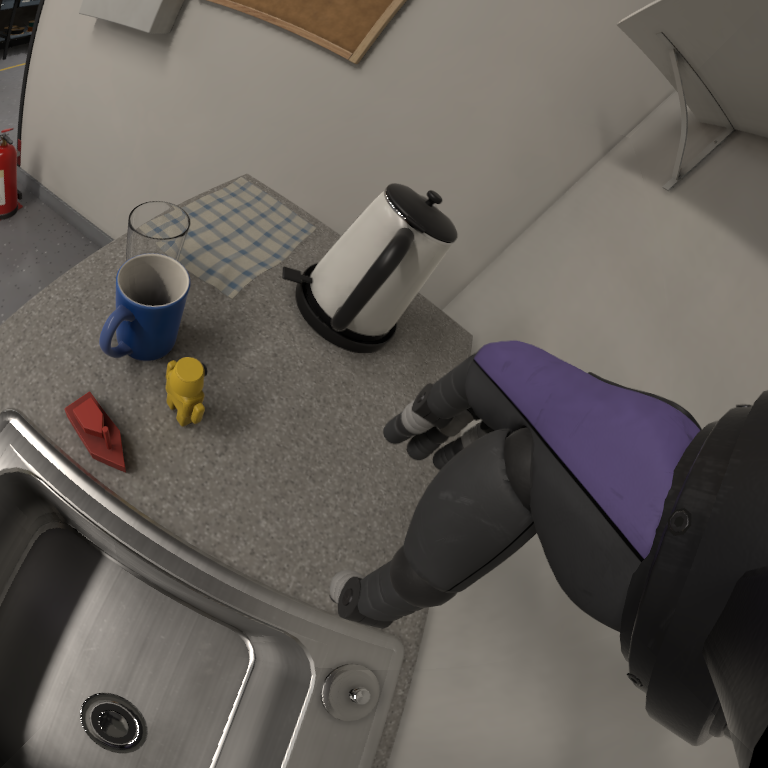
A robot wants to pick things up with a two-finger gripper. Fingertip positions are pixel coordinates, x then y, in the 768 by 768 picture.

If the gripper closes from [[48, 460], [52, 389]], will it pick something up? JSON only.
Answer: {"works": false, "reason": "misses"}

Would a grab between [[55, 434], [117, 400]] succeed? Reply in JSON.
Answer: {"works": true}

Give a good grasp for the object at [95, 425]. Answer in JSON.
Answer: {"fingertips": [[92, 462], [96, 391]]}

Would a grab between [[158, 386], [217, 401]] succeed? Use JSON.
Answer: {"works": true}

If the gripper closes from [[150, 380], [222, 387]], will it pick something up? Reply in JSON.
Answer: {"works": true}

